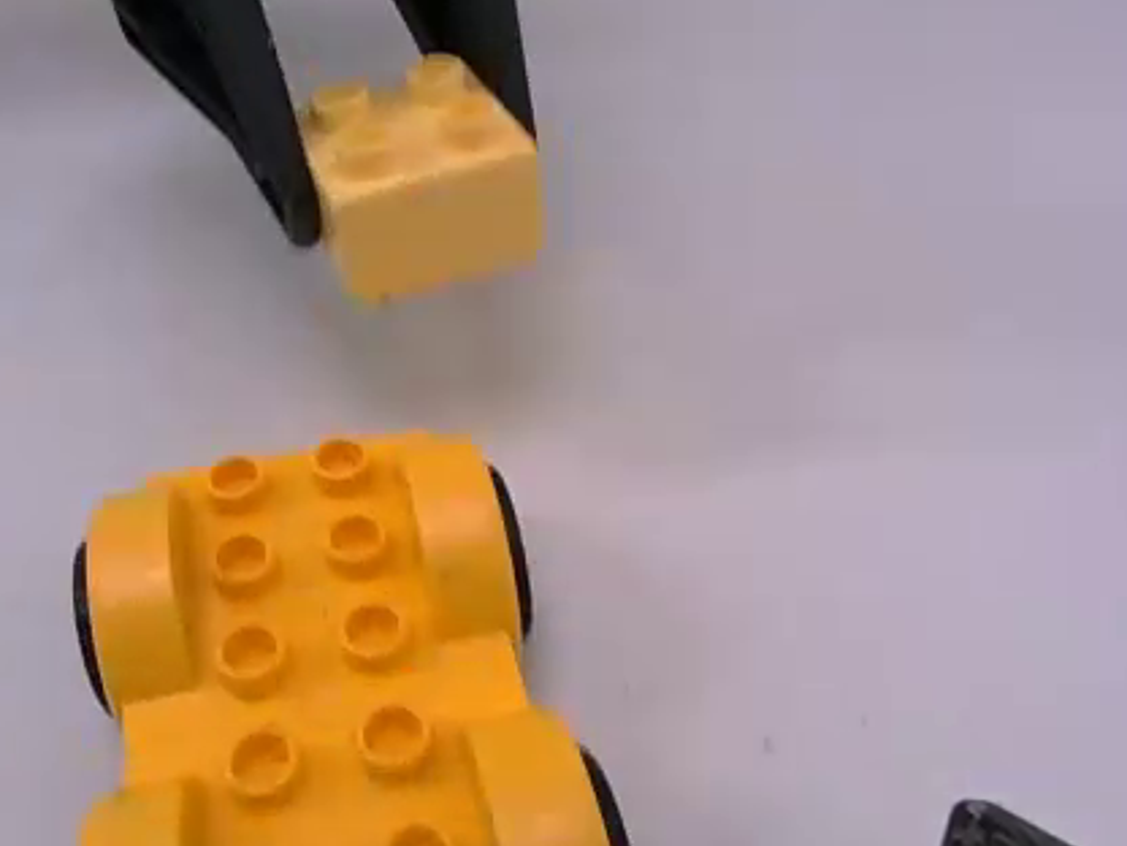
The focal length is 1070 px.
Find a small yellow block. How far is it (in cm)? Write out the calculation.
Pixel: (426, 169)
Edges: (322, 198), (535, 147)
Span in the image = sqrt((535 - 322)^2 + (198 - 147)^2) = 219 px
Real span: about 3.2 cm
Distance from the camera = focal length * real span / span in the image = 1070 * 3.2 / 219 = 15.6 cm
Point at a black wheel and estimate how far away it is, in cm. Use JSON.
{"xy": [597, 776], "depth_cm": 12.7}
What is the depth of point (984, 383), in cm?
19.8
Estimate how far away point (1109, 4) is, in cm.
30.2
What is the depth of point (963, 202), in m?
0.24
